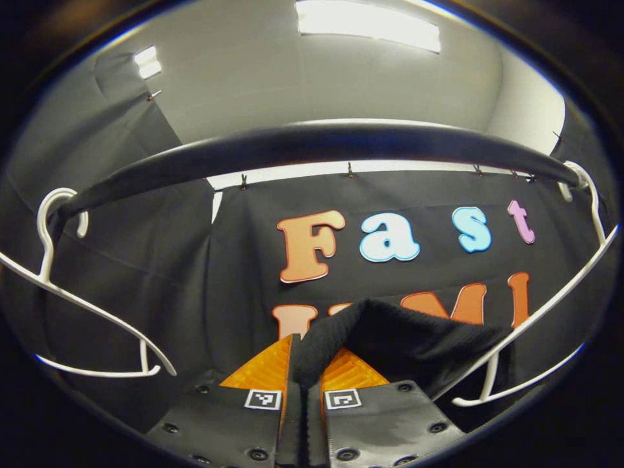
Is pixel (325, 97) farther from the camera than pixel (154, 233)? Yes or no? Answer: yes
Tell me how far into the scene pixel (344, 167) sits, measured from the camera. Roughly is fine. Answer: around 41 inches
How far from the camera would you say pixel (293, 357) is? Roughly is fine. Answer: around 4 inches
